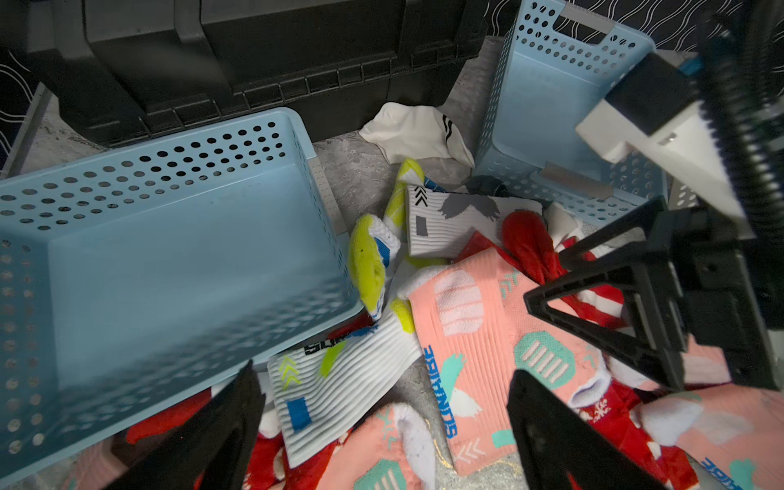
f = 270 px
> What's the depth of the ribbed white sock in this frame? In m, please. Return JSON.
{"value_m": 0.235}
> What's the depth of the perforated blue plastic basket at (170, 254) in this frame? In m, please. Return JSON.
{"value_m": 0.300}
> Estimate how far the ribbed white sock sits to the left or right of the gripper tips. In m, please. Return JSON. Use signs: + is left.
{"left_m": 0.040}
